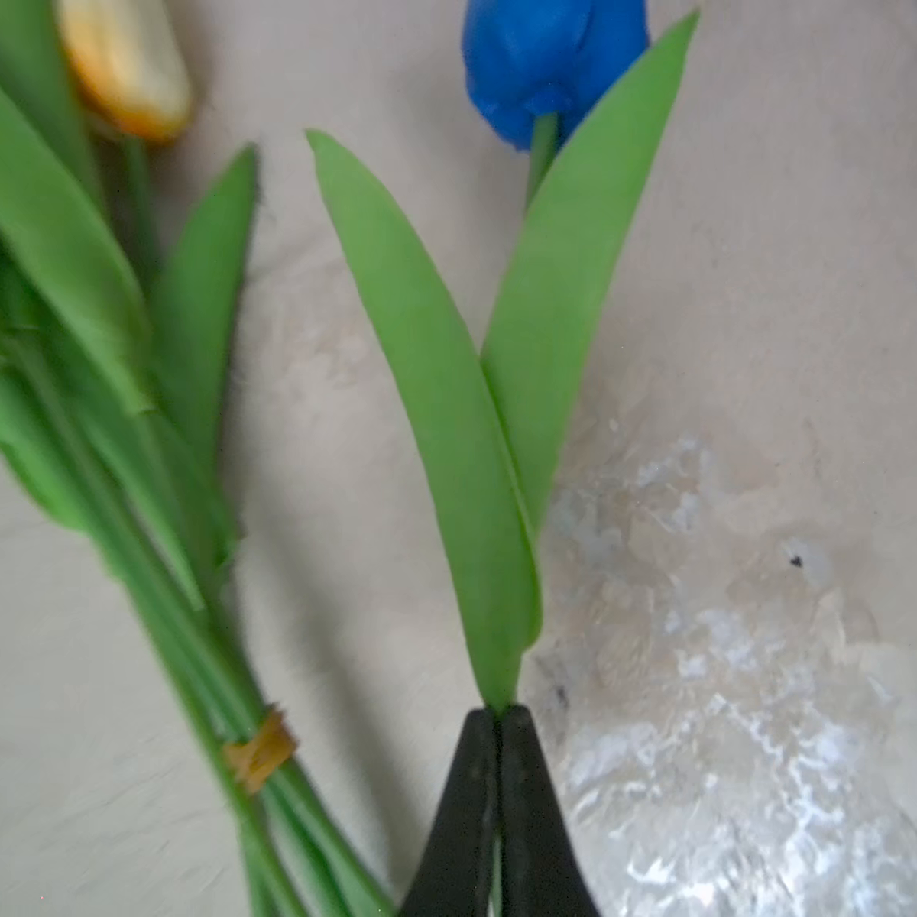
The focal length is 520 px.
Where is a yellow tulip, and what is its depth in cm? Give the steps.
Location: (119, 40)
Edge pixels: (78, 81), (178, 50)
Size in the image = sqrt((178 - 78)**2 + (81 - 50)**2) = 105 px
True size ~ 2.5 cm
Distance = focal length * true size / size in the image = 520 * 2.5 / 105 = 12.4 cm
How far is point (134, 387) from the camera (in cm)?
11.7
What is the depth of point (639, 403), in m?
0.128
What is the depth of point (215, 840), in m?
0.140
